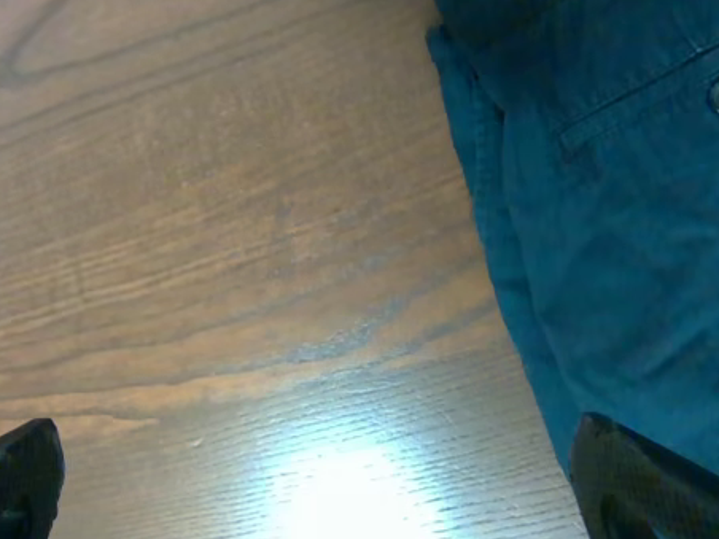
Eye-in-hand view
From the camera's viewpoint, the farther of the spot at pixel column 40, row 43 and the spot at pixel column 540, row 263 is the spot at pixel column 40, row 43.
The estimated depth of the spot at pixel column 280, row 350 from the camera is 294 mm.
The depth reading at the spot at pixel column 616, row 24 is 243 mm.
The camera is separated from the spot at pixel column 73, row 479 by 320 mm.
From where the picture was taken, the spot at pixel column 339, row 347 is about 288 mm away.
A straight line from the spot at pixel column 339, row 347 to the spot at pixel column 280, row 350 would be 35 mm long.
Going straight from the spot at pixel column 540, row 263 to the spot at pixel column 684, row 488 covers 188 mm.
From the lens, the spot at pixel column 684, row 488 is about 71 mm away.
